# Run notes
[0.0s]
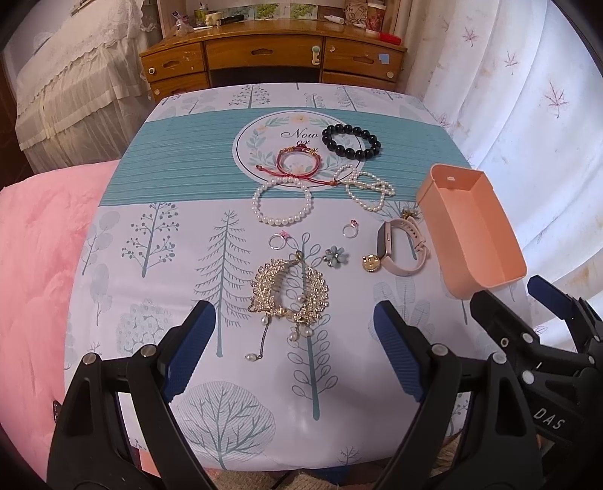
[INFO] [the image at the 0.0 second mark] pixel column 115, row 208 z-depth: 241 mm
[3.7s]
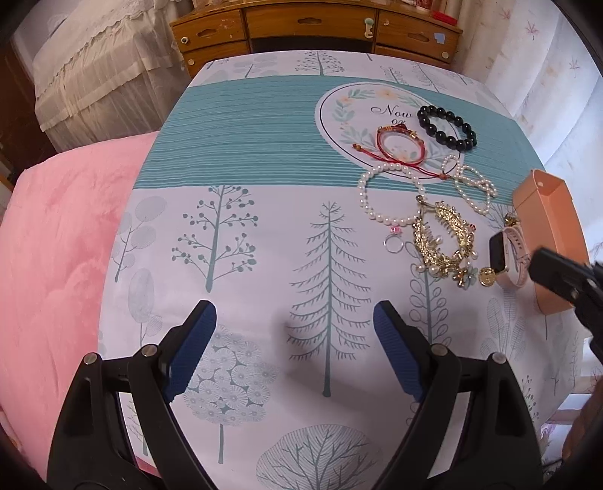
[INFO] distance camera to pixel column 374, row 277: 159 mm
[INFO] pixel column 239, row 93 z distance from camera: 264 mm
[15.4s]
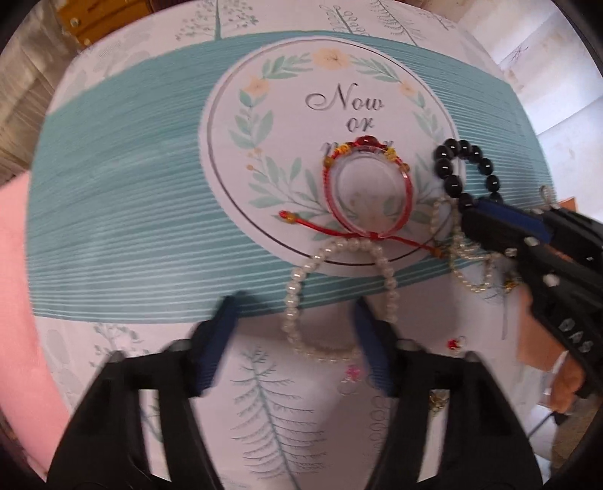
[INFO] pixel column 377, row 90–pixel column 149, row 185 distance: 156 mm
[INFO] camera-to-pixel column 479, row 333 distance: 113 mm
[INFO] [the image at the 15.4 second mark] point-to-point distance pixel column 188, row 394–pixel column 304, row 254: 80 mm
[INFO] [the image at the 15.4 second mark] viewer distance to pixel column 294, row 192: 115 mm
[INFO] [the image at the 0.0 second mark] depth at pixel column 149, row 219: 233 mm
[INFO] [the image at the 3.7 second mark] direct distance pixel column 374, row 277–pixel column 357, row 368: 65 mm
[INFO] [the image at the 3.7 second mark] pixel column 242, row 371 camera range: 139 mm
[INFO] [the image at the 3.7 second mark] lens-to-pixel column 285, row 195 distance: 191 mm
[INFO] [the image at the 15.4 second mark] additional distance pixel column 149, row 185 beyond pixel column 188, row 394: 55 mm
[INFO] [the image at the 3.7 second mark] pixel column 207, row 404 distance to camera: 129 mm
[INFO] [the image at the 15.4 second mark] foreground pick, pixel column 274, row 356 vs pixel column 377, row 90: pixel column 274, row 356
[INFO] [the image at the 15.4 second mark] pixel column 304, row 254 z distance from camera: 112 mm
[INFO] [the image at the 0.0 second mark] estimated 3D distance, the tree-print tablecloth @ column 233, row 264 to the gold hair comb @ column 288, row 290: 57 mm
